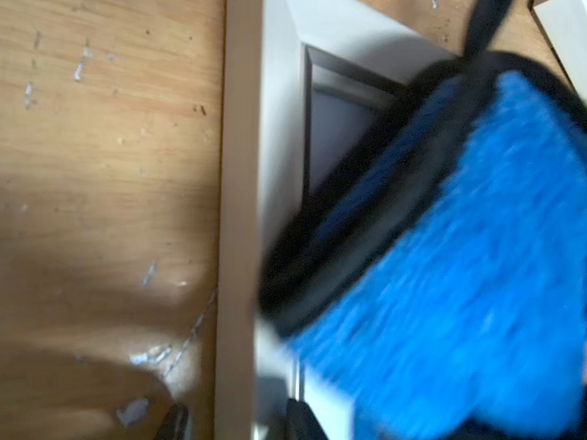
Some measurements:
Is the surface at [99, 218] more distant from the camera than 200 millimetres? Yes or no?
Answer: no
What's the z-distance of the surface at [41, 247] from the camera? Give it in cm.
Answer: 7.3 centimetres
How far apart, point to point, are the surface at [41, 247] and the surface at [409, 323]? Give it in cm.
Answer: 8.9 centimetres
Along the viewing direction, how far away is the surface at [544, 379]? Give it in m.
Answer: 0.107 metres
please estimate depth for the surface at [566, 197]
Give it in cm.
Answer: 10.3 centimetres
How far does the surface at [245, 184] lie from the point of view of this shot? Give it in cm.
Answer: 9.4 centimetres
